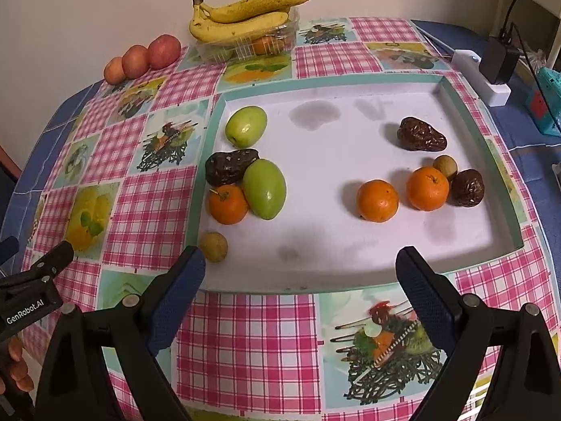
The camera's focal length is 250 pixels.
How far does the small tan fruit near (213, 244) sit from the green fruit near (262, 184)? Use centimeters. Around 7 cm.
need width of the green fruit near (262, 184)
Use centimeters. Around 4 cm.
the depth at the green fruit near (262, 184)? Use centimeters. Around 20 cm.
